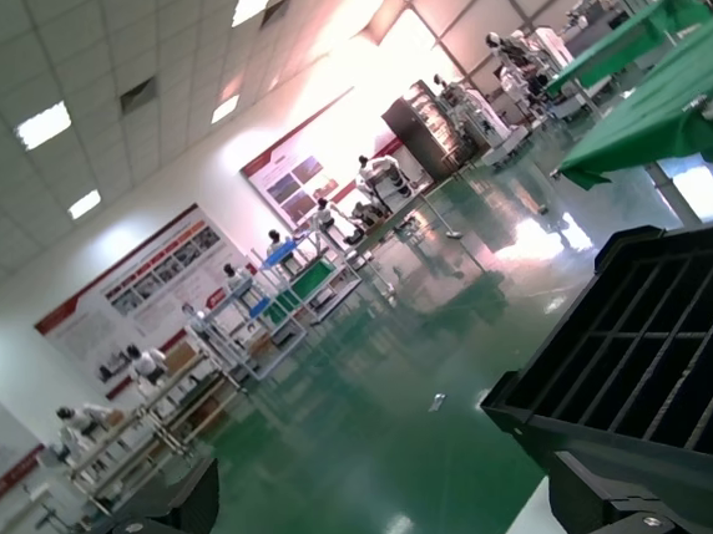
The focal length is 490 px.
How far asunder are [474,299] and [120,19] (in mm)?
4003

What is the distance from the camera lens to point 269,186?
8.271 metres

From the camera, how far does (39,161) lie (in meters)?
5.307

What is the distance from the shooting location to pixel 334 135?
863.4cm

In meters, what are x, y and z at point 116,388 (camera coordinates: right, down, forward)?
(-3.481, 1.774, 7.131)

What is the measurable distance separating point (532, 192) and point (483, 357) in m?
2.551

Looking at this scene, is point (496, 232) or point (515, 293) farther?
point (496, 232)

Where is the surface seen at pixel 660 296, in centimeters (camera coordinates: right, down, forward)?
(36.0, 3.6, 56.8)

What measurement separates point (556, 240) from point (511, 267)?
1.235 ft

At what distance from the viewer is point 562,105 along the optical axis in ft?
18.332

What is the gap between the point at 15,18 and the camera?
365.0 cm

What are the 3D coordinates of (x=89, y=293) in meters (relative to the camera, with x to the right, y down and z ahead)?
(-3.951, 0.388, 7.272)

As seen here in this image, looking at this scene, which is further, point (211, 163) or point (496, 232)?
point (211, 163)

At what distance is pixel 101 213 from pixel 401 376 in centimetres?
609.0

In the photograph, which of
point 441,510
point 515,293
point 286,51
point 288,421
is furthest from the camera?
point 286,51

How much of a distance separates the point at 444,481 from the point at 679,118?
166.7 cm

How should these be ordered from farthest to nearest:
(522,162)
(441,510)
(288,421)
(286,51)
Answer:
1. (286,51)
2. (522,162)
3. (288,421)
4. (441,510)

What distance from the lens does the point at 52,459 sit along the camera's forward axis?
21.857 feet

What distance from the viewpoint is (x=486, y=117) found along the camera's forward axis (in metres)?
6.435

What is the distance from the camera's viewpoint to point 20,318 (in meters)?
7.014

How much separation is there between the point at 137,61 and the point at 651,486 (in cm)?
584.6

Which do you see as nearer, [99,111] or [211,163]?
[99,111]

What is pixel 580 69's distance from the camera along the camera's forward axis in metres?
4.558
